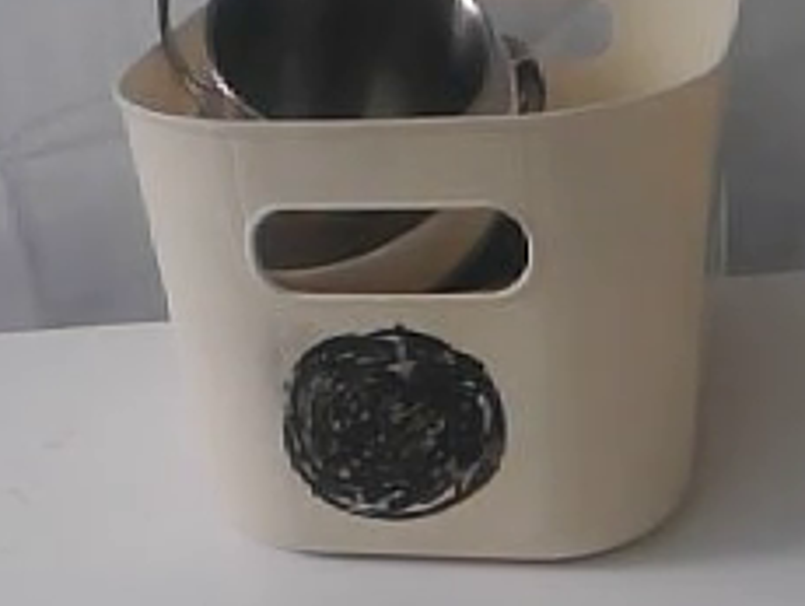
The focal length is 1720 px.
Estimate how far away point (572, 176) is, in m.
0.446
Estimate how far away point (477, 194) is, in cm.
45.0
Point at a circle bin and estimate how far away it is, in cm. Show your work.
Pixel: (509, 422)
Endpoints: (155, 241), (705, 241)
Span in the image = 705 - 155 = 550 px
Physical span: about 15.5 cm
Distance = focal length * physical span / span in the image = 1720 * 15.5 / 550 = 48.5 cm
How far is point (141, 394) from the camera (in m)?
0.666
